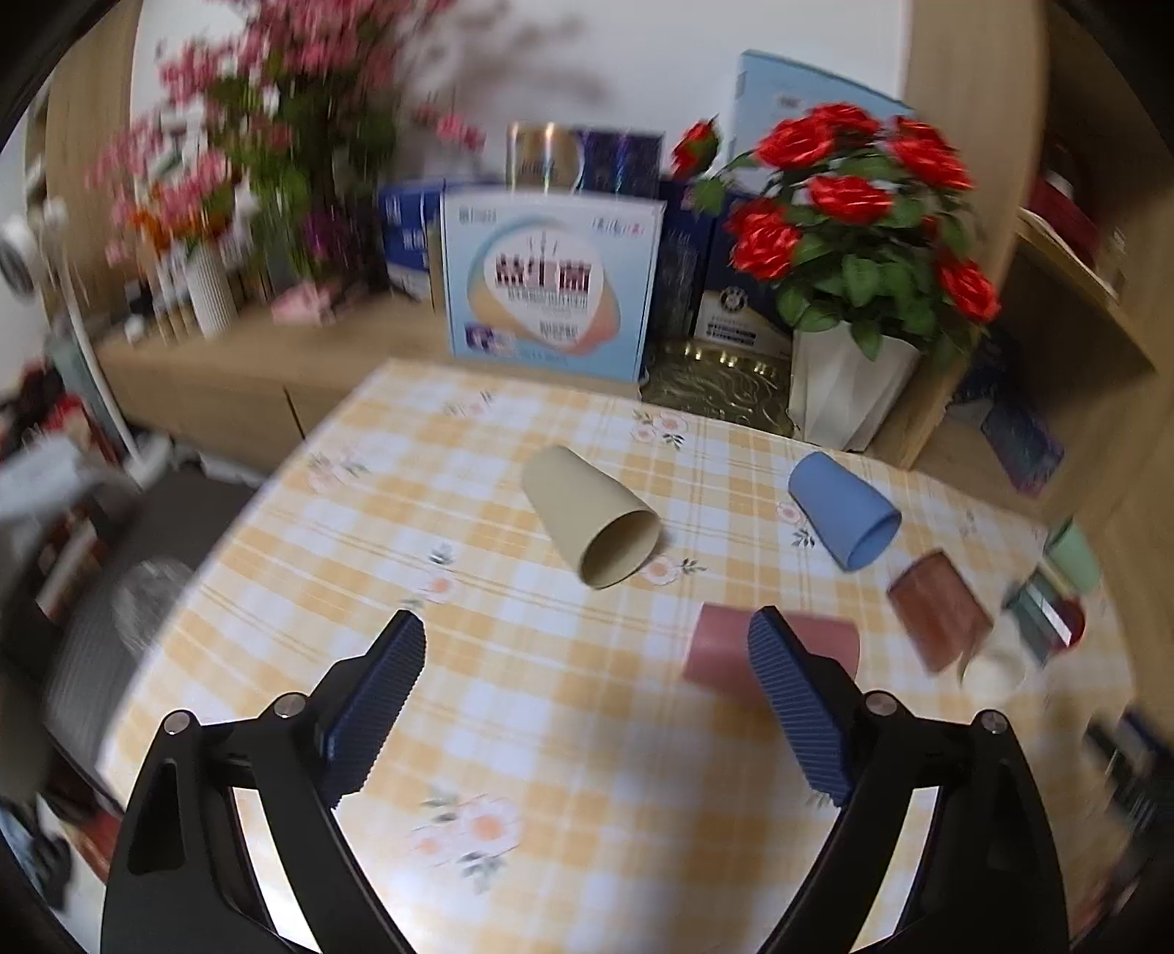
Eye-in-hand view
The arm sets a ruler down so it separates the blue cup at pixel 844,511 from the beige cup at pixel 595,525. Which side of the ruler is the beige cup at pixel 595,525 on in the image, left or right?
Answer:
Left.
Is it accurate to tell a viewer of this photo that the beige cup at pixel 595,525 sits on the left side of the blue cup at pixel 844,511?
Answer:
Yes.
